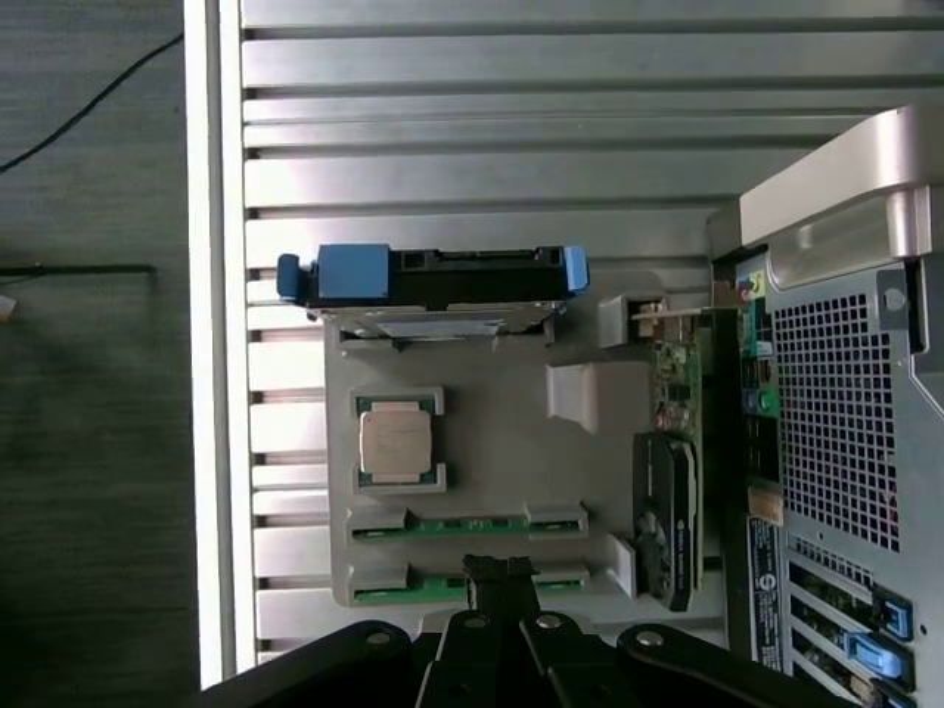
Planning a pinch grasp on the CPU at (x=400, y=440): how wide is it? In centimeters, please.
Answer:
It measures about 4.4 centimeters.
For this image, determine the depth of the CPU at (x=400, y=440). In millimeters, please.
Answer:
Somewhere near 354 millimeters.
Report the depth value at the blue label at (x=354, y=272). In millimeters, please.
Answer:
Maybe 219 millimeters.
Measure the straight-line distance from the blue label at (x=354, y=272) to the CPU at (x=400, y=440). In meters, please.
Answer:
It's about 0.158 meters.
